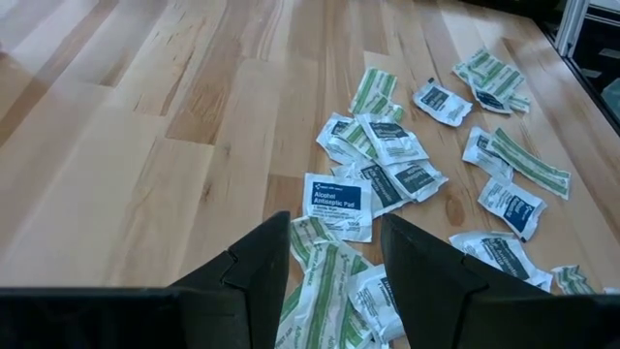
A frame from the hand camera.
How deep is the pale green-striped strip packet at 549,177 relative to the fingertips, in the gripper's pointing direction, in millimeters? 187 mm in the pointing direction.
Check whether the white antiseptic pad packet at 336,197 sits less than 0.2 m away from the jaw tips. Yes
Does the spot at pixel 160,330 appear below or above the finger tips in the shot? In the shot, the spot at pixel 160,330 is below the finger tips.
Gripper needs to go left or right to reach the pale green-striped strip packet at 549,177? I'm going with right.
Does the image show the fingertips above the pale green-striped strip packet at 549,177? No.
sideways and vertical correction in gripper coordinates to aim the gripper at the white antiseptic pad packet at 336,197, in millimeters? The alignment correction needed for the white antiseptic pad packet at 336,197 in the gripper's frame is 8 mm to the right and 39 mm down.
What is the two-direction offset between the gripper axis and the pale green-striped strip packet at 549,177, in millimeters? Move 220 mm to the right and 48 mm down.
